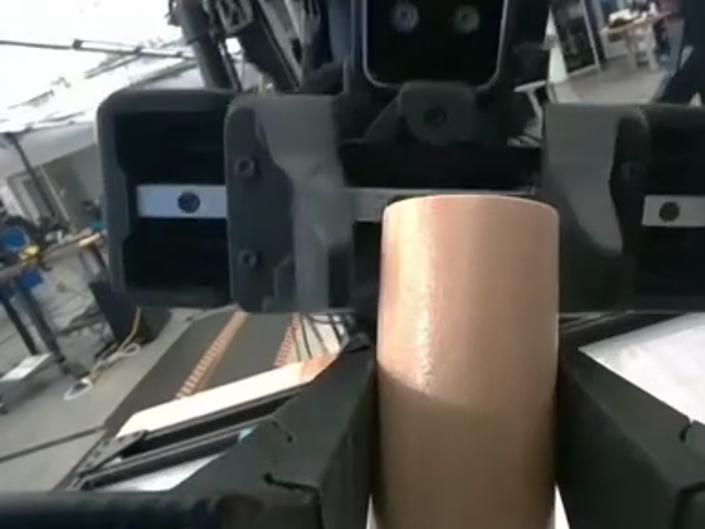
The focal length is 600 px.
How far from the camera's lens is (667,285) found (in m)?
0.17

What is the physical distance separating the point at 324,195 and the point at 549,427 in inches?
2.96

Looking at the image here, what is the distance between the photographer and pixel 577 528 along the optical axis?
0.277 feet

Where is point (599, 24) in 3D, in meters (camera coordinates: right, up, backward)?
(1.954, 1.897, -4.521)

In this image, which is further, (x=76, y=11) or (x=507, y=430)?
(x=76, y=11)

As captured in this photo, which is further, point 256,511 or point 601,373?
point 601,373

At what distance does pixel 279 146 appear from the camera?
0.495 feet

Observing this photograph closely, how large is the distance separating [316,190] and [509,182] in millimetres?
56

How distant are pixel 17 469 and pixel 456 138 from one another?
12.532 ft

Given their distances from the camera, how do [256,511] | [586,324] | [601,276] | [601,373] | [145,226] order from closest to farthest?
[256,511] → [601,373] → [601,276] → [145,226] → [586,324]

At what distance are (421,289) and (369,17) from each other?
0.321ft

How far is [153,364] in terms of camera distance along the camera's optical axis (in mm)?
4049

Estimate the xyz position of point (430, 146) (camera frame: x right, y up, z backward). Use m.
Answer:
(0.022, 0.033, -0.164)

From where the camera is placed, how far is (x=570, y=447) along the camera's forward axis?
86mm

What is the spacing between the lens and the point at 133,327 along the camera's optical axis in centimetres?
476.5

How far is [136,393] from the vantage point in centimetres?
363.2

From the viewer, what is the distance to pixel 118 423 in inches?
131.38

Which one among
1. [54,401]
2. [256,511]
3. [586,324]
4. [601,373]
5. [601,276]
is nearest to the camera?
[256,511]

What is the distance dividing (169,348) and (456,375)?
4.41m

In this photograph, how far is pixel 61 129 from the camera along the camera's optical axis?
4.94 metres

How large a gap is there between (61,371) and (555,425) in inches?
204.86

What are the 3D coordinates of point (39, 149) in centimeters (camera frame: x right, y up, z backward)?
(-244.0, 90.2, -488.9)
